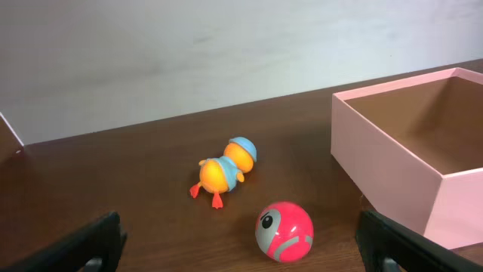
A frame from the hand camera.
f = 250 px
Prompt: Which side of the photo, bottom or top, should a crop start from so that the toy duck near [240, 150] disappears before the ball?
Response: Top.

Prompt: After applying np.flipud to the image, which would appear higher, the toy duck or the ball?
Response: The ball.

Prompt: Towing the ball and the toy duck away from the lens together, is the toy duck the trailing one?
Response: No.

Prompt: Suppose a radar at the camera lens pinged once. Would the echo off the toy duck arrive after the echo off the ball?
Response: Yes.

